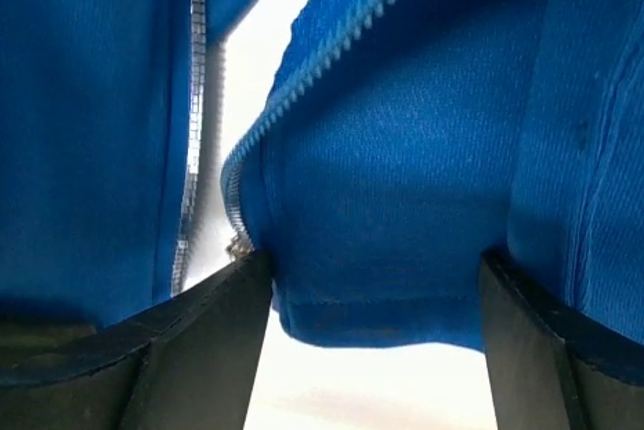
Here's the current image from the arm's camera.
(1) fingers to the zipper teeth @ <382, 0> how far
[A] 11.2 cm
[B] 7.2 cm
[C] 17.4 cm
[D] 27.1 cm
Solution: B
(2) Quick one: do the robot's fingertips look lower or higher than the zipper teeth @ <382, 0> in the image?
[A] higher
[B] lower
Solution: B
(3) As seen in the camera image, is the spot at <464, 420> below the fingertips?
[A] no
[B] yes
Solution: B
